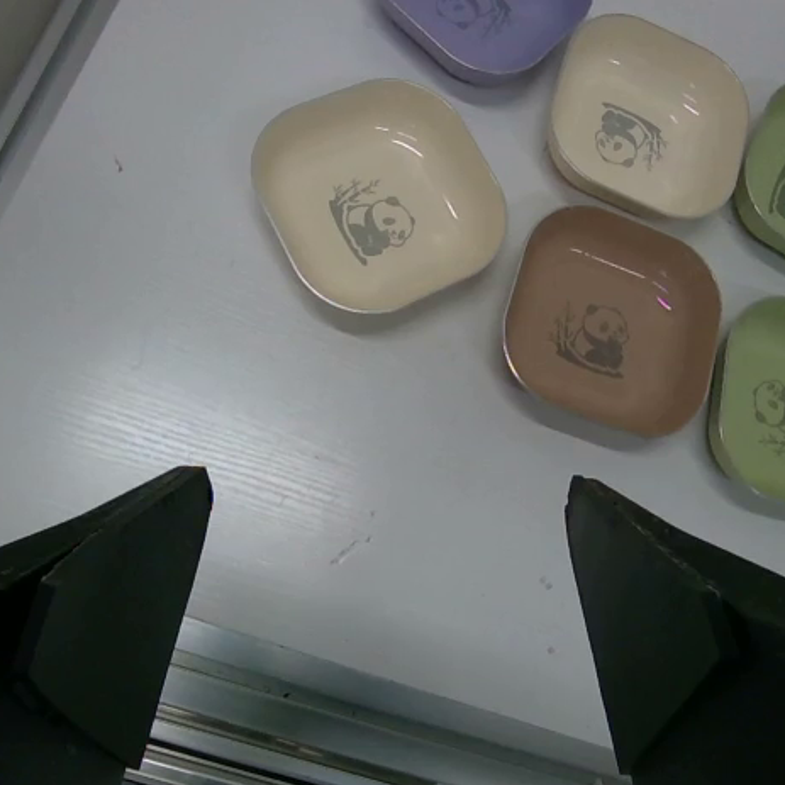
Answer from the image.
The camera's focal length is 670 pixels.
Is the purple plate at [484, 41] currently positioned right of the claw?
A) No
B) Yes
B

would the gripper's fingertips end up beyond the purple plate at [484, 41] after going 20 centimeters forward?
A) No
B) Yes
A

